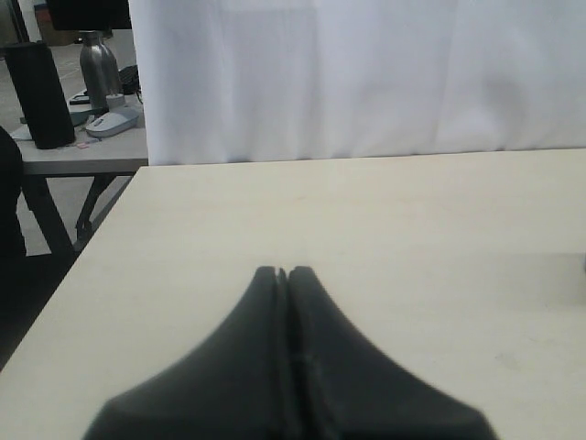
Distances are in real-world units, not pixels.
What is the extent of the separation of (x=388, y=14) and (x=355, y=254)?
0.321m

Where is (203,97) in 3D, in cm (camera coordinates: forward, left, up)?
(62.9, 12.2, 14.2)

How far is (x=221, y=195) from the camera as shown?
593 mm

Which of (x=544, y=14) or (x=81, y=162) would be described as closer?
(x=544, y=14)

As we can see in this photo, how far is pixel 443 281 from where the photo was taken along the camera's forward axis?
42.5cm

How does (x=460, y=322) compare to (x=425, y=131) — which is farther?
(x=425, y=131)

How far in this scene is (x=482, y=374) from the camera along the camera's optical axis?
1.089ft

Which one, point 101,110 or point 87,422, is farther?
point 101,110

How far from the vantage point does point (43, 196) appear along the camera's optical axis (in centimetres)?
83.3

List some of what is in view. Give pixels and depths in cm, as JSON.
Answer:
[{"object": "dark bottle", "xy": [39, 92], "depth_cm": 72.9}, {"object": "mouse", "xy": [111, 122], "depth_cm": 81.1}, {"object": "steel flask", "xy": [99, 62], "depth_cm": 89.2}]

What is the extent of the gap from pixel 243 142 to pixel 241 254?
0.781ft

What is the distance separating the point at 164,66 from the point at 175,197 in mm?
176

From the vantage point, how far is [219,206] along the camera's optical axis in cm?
56.9

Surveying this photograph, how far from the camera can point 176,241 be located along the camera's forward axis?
0.502m

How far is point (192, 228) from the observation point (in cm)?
52.6

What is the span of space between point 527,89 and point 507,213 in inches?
8.35

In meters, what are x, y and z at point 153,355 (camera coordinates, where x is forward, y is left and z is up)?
(0.361, 0.110, -0.124)

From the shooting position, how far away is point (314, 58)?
606mm
